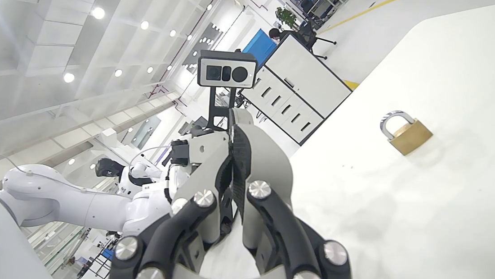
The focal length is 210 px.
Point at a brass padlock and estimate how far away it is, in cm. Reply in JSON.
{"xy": [412, 135], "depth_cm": 27.2}
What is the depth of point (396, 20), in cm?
236.0
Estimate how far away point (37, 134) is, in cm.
402.9
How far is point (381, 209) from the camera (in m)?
0.27
